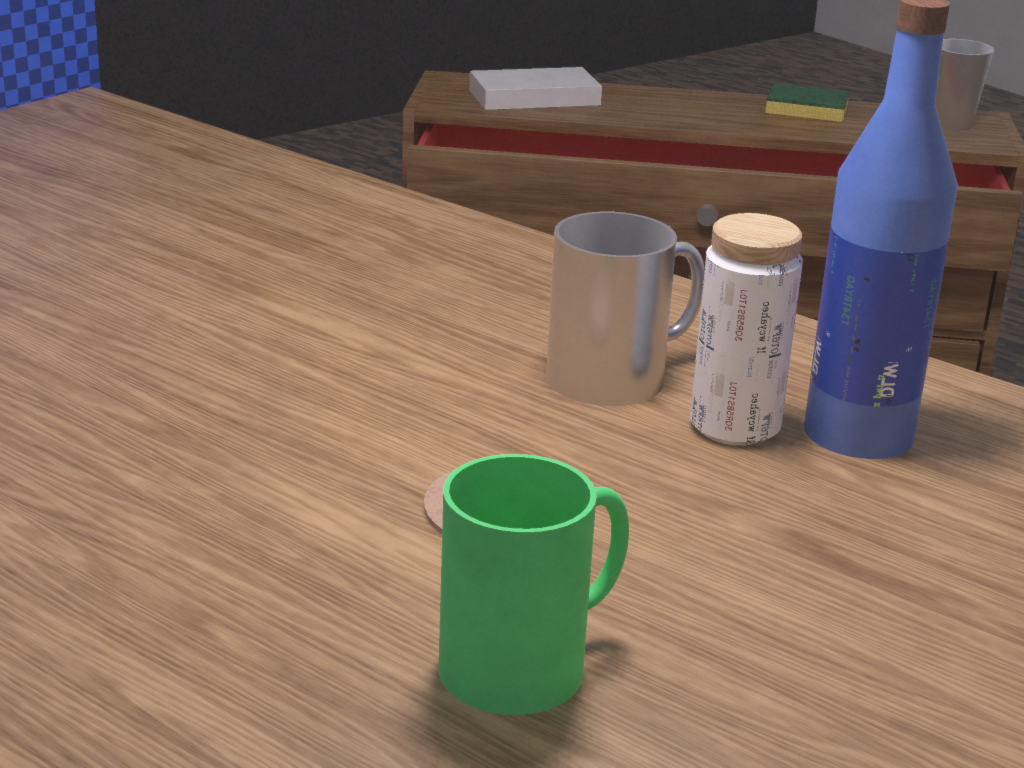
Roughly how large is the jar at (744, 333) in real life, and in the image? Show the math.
Actual size ≈ 15.6 cm
Opposite edges: (731, 444), (759, 214)
Size in the image = √((759 − 731)² + (444 − 214)²) = 232 px
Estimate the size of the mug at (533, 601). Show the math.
Actual size ≈ 13.4 cm
Opposite edges: (530, 713), (537, 456)
Size in the image = √((537 − 530)² + (713 − 456)²) = 257 px
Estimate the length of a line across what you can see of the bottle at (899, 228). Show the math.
Actual size ≈ 7.4 cm
Opposite edges: (832, 217), (948, 236)
Size in the image = √((948 − 832)² + (236 − 217)²) = 118 px
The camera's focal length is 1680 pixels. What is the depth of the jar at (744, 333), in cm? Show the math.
Distance = focal length × actual size / size in the image = 1680 × 15.6 / 232 = 113.0 cm
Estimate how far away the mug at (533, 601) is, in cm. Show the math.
Distance = focal length × actual size / size in the image = 1680 × 13.4 / 257 = 87.6 cm
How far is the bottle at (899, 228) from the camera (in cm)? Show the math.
Distance = focal length × actual size / size in the image = 1680 × 7.4 / 118 = 105.4 cm
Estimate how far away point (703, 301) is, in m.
1.12
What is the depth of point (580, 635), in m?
0.88
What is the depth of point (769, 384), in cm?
112.0
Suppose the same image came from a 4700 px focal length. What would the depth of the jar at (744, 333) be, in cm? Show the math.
Distance = focal length × actual size / size in the image = 4700 × 15.6 / 232 = 316.0 cm
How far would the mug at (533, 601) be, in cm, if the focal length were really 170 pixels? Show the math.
Distance = focal length × actual size / size in the image = 170 × 13.4 / 257 = 8.9 cm
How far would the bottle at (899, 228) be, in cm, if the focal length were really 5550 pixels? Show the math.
Distance = focal length × actual size / size in the image = 5550 × 7.4 / 118 = 348.1 cm
